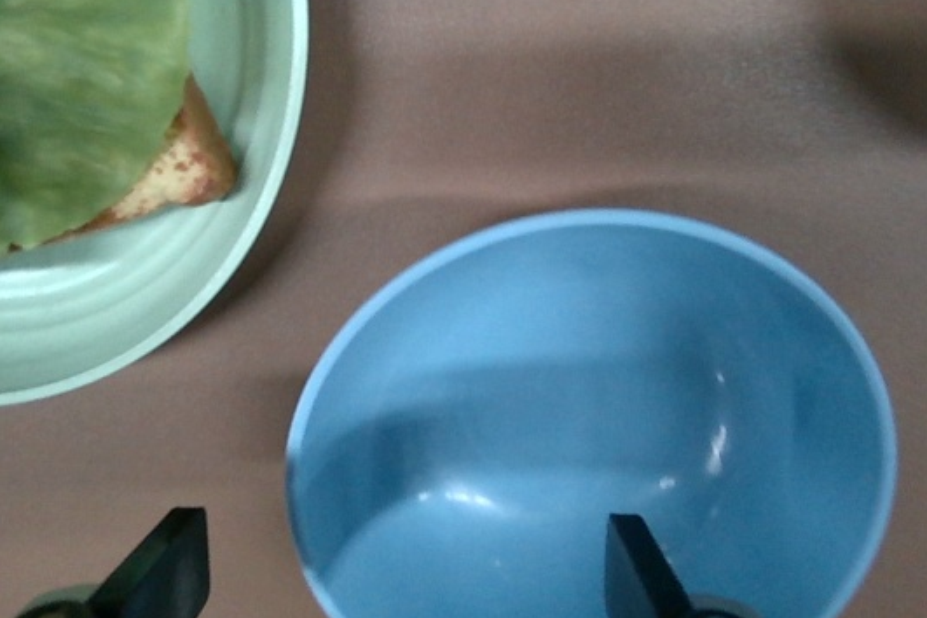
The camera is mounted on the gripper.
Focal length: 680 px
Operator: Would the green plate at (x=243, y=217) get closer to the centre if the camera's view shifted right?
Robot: no
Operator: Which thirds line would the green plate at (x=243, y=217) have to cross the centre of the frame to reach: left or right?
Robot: right
